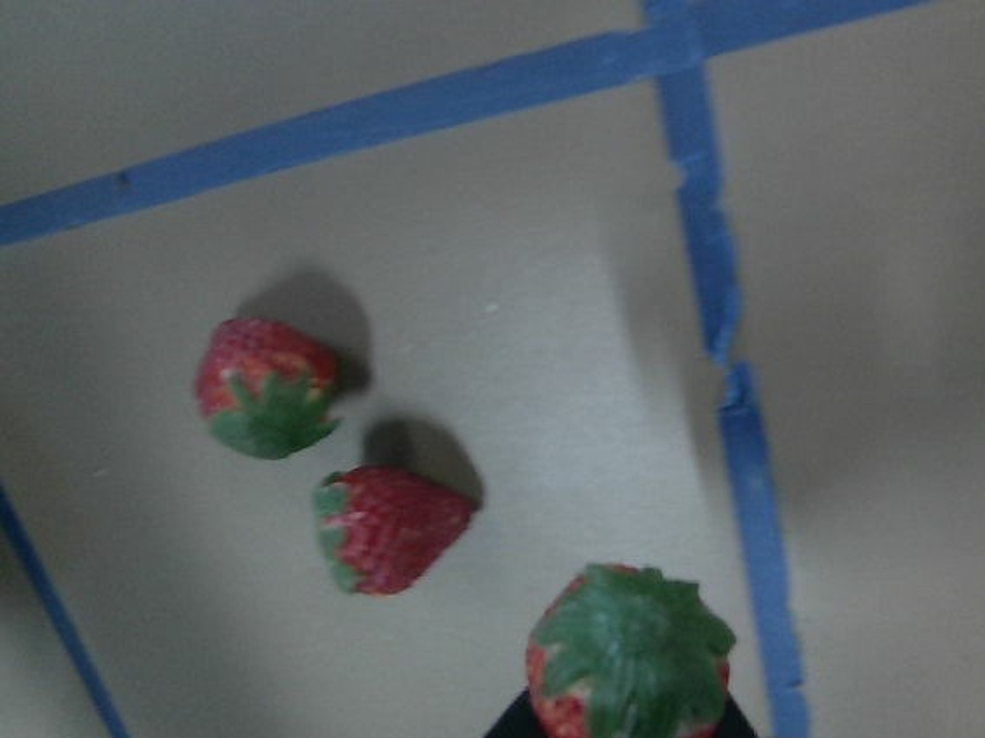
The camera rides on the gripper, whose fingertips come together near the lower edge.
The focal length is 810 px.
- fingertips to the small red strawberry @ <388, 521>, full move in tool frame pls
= Left 52 millimeters, up 32 millimeters, forward 28 millimeters
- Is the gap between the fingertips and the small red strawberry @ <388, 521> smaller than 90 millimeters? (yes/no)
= Yes
